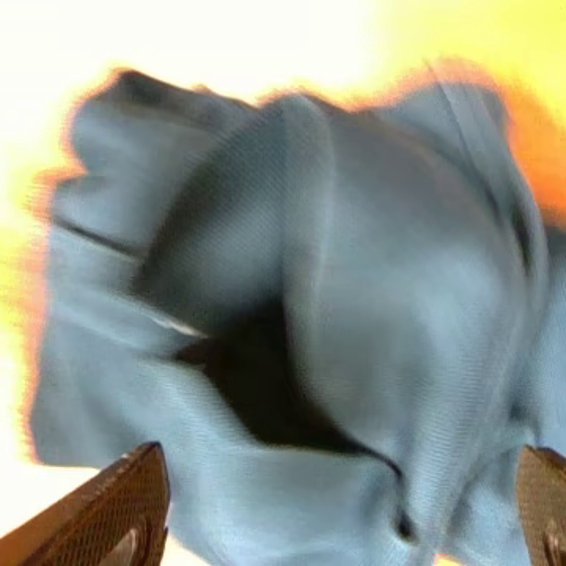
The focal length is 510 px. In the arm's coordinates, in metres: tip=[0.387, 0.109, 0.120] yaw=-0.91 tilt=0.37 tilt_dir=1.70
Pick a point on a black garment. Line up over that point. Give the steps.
Black garment: at (412, 277)
Spot straight below the gripper: (431, 332)
Offset right in the picture ≈ -0.007 m
Offset up in the picture ≈ 0.018 m
Picture right, in the arm's axes = (cos(yaw), sin(yaw)) = (cos(-0.91), sin(-0.91)) = (0.614, -0.790)
Picture up, in the arm's axes = (-sin(yaw), cos(yaw)) = (0.790, 0.614)
Move = offset right × picture right + offset up × picture up = -0.007 × (0.614, -0.790) + 0.018 × (0.790, 0.614) = (0.010, 0.017) m
New position = tip + move = (0.387, 0.109) + (0.010, 0.017) = (0.397, 0.126) m
Length of the move = √(0.010² + 0.017²) = 0.01972 m
Already lined up (within 0.02 m)? 0.01972 < 0.02, so yes
